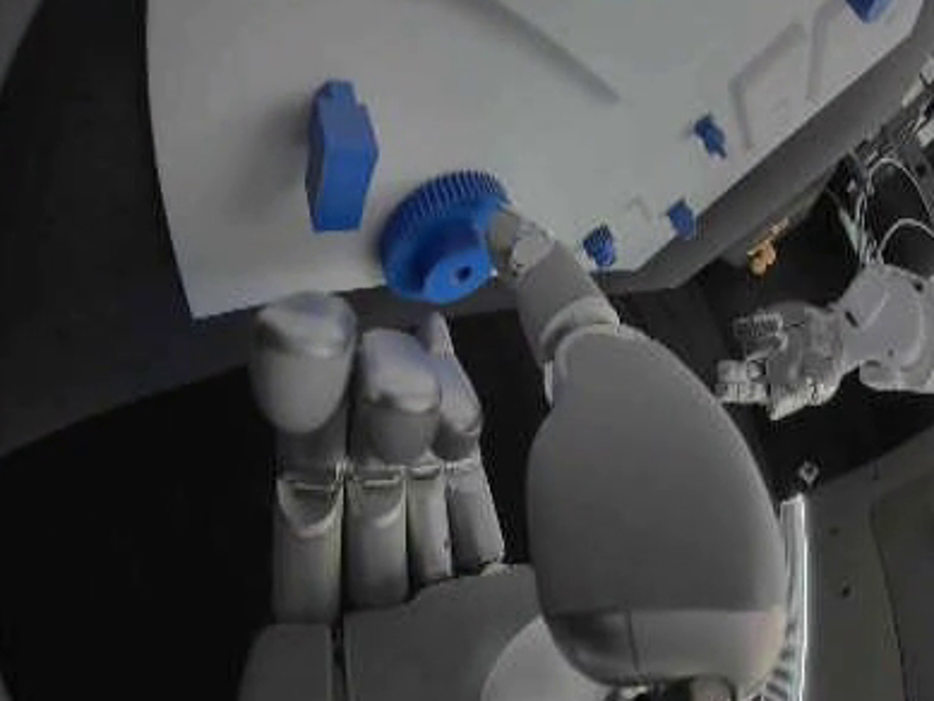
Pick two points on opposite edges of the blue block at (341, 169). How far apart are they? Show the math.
Physical span ≈ 3.2 cm
Opposite edges: (339, 232), (345, 83)
Apparent span = sqrt((345 - 339)^2 + (232 - 83)^2) = 149 px
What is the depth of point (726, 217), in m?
0.357
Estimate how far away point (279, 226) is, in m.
0.090
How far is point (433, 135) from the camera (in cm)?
9.4
